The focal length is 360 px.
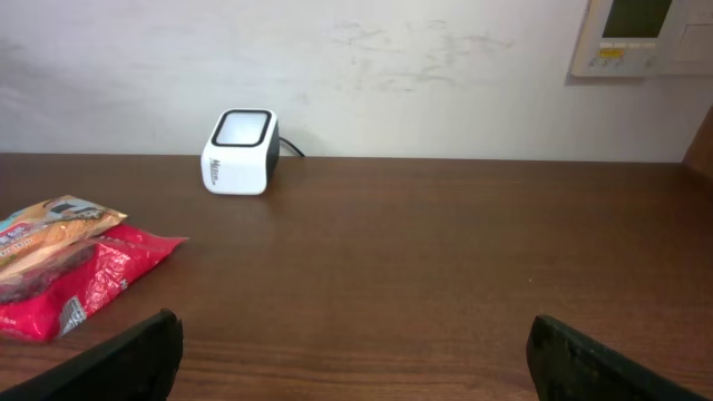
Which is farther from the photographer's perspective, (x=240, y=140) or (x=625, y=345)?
(x=240, y=140)

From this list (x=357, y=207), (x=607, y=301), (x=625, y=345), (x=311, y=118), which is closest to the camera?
(x=625, y=345)

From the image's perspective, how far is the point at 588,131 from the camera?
23.94 inches

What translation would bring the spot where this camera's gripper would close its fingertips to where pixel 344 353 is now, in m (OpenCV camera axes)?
(-0.007, 0.087, 0.190)

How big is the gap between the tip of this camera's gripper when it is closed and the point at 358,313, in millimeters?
236

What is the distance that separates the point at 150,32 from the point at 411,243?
19.68 inches

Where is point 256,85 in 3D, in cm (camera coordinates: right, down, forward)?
(-15.5, -18.3, 58.0)

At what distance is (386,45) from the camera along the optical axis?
0.547m

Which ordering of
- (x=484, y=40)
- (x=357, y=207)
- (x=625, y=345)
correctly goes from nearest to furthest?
(x=625, y=345)
(x=357, y=207)
(x=484, y=40)

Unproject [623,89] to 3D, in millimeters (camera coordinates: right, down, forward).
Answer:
(432, -176, 573)

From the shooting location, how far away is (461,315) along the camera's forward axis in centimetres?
31.9

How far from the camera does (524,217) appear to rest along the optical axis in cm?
46.4

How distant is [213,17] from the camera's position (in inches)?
20.98

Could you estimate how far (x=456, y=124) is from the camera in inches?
23.84

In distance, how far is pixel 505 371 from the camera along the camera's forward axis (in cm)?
27.1

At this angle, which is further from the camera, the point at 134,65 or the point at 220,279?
the point at 134,65

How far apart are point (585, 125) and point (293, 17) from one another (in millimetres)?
505

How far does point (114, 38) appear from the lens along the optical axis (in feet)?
1.804

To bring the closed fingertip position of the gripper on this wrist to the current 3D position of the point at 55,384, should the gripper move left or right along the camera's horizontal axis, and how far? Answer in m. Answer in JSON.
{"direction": "left", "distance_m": 0.048}

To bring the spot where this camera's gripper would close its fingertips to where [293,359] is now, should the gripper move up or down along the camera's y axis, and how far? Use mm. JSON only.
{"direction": "down", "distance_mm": 89}

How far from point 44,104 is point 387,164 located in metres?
0.586

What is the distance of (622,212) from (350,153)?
0.409m

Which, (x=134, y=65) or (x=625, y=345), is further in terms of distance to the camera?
(x=134, y=65)

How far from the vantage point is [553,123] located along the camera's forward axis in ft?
1.974

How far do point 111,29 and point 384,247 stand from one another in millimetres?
528

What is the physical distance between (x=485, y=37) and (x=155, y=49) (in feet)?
1.658

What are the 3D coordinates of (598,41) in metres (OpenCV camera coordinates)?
(0.368, -0.236, 0.537)
